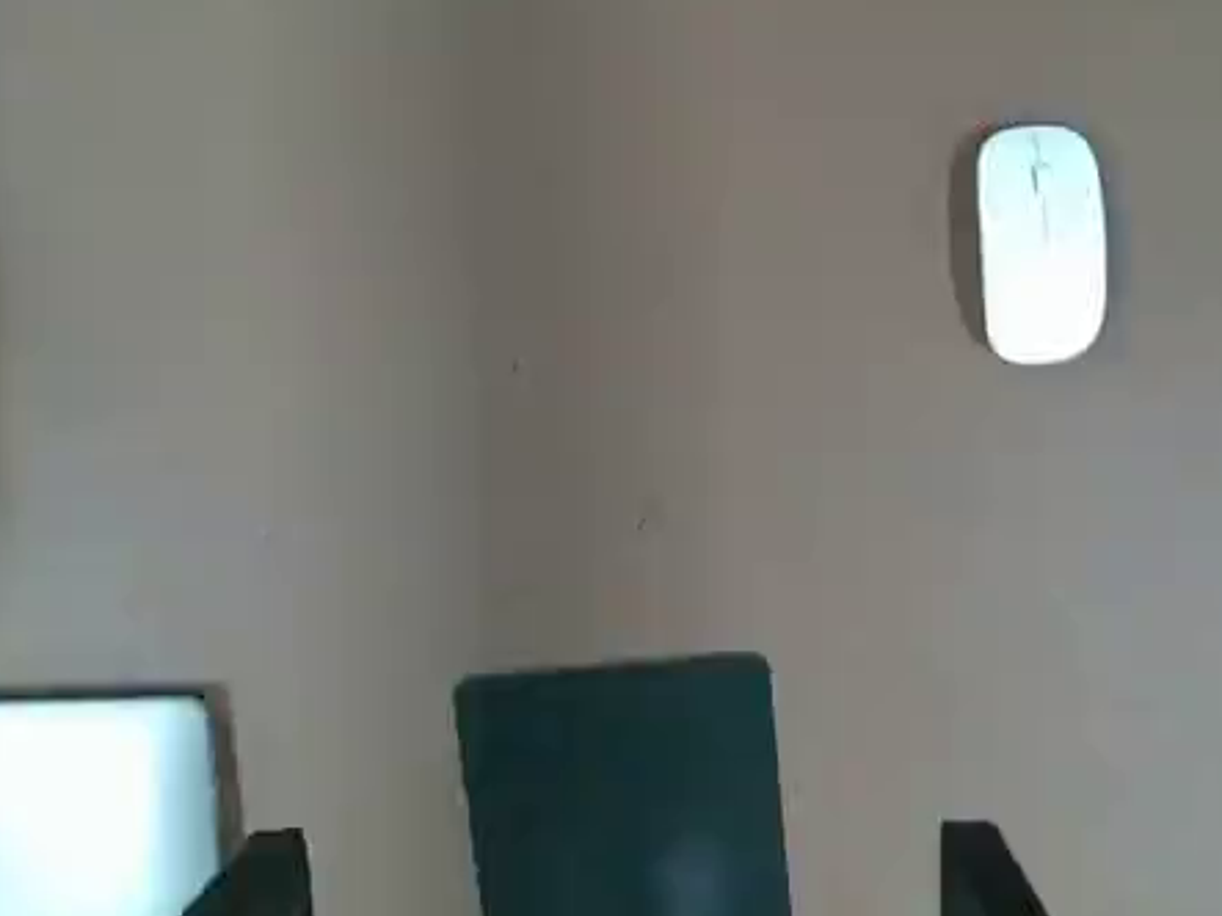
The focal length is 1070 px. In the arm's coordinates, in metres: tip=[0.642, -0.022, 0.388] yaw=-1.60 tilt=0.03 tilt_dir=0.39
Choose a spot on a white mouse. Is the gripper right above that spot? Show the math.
White mouse: pixel (1041, 202)
Where the gripper would land: (688, 498)
Offset right in the picture ≈ 0.168 m
Offset up in the picture ≈ 0.140 m
Picture right, in the arm's axes = (cos(yaw), sin(yaw)) = (cos(-1.60), sin(-1.60)) = (-0.029, -1.000)
Picture up, in the arm's axes = (-sin(yaw), cos(yaw)) = (1.000, -0.029)
Move = offset right × picture right + offset up × picture up = 0.168 × (-0.029, -1.000) + 0.140 × (1.000, -0.029) = (0.135, -0.172) m
Target = tip + move = (0.642, -0.022) + (0.135, -0.172) = (0.777, -0.194) m
Length of the move = √(0.135² + (-0.172)²) = 0.219 m
Lined up (within 0.02 m)? 0.219 ≥ 0.02, so no
